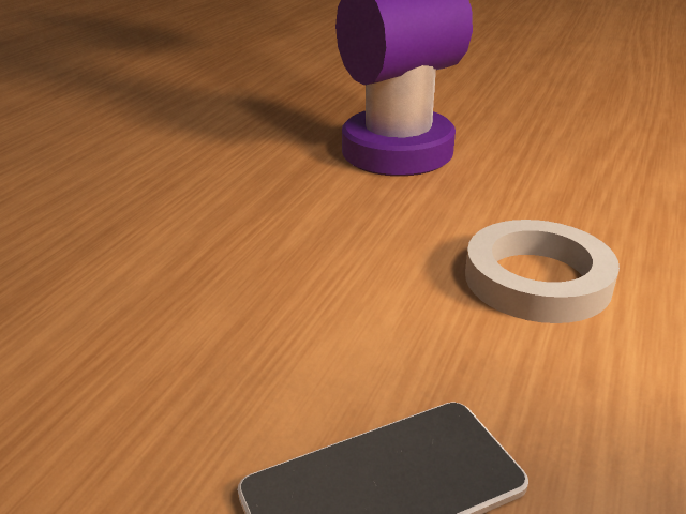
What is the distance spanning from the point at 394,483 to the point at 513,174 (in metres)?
0.434

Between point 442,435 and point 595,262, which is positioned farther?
point 595,262

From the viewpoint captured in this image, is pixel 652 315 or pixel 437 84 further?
pixel 437 84

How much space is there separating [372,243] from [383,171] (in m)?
0.138

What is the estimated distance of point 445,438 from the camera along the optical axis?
39.3cm

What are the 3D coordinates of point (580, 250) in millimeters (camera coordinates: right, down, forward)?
(192, -6, 547)

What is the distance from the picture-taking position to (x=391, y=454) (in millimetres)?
383

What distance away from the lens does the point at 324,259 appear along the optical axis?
0.573 m

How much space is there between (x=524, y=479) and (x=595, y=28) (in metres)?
1.057

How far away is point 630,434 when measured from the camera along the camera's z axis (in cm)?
40.8

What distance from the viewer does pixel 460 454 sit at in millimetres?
383

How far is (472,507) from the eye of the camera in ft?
1.161

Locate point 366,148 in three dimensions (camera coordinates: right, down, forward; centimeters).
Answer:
(2.4, -11.6, 70.2)

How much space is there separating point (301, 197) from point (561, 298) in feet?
0.941

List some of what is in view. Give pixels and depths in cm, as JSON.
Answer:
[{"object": "phone", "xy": [394, 471], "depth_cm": 37.3}]

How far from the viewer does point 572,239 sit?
0.553m

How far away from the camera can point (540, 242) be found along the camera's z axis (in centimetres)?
57.0
